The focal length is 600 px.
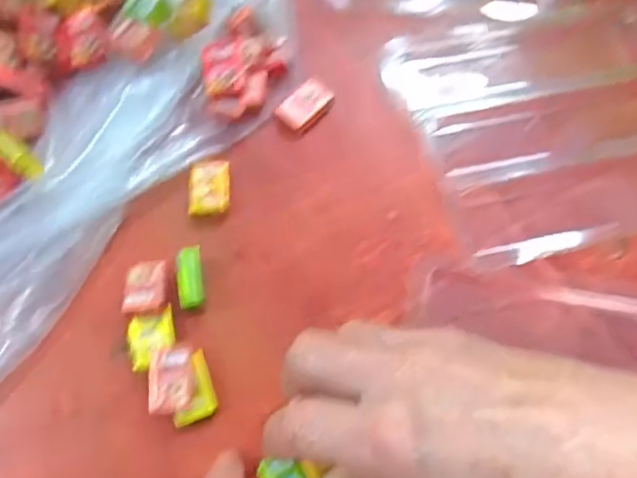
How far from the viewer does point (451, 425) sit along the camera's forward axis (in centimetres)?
18.1

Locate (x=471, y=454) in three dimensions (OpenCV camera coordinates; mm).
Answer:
(45, 63, 178)

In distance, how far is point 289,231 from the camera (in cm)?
28.3

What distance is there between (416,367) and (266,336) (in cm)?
8.7

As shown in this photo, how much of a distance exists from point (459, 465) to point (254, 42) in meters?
0.215

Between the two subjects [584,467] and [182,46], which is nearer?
[584,467]

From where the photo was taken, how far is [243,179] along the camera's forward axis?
0.289 metres

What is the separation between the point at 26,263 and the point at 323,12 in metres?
0.187

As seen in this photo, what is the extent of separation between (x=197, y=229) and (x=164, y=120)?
0.181 ft

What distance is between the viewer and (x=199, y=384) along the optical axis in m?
0.249

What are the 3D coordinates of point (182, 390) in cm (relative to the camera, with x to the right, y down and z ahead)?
(-5.6, 6.2, 24.3)

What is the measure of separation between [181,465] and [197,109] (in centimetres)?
16.5

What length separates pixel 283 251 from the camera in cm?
27.9

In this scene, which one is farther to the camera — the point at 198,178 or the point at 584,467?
the point at 198,178

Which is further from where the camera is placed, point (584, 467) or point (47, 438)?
point (47, 438)

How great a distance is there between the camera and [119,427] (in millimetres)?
253

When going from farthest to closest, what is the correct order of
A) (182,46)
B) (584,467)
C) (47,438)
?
(182,46)
(47,438)
(584,467)

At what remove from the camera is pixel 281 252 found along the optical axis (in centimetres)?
27.9

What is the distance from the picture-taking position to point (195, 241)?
27.7cm

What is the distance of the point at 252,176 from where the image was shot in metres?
0.289

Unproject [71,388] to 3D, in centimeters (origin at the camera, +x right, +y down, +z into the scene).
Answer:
(-10.7, 6.5, 25.6)

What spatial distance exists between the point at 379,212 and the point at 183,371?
4.51 inches

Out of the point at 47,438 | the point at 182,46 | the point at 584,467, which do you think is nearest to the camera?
the point at 584,467
